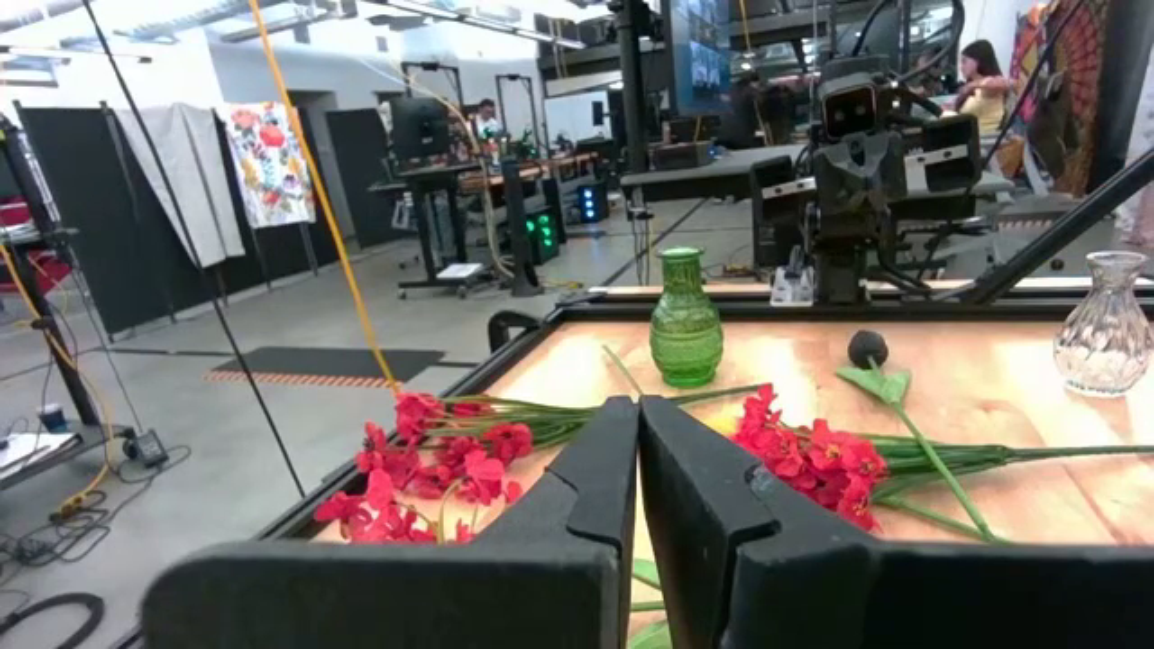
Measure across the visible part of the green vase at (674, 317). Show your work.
Actual size ≈ 6.5 cm
Opposite edges: (651, 317), (718, 317)
Apparent size = 718 − 651 = 67 px
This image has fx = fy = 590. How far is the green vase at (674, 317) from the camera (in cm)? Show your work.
Distance = focal length × actual size / apparent size = 590 × 6.5 / 67 = 57.2 cm
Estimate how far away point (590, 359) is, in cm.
65.0
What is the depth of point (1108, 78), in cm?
352.5
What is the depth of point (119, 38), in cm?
483.7
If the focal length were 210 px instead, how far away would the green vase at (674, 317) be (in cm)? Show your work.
Distance = focal length × actual size / apparent size = 210 × 6.5 / 67 = 20.4 cm
